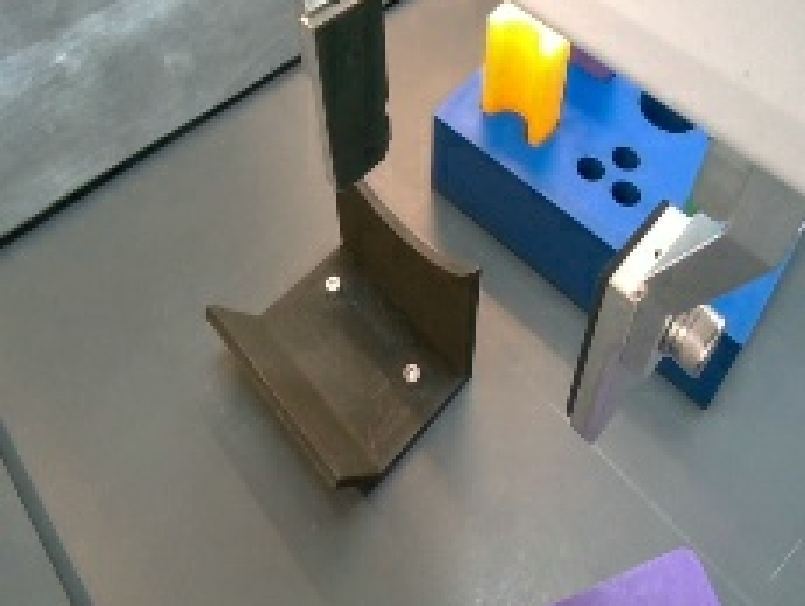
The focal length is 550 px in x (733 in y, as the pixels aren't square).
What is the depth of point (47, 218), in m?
0.399
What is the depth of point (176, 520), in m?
0.299
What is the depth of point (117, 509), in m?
0.302
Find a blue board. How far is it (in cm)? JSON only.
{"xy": [568, 204], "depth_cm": 34.0}
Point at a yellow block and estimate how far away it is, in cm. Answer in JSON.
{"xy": [526, 61], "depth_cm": 35.8}
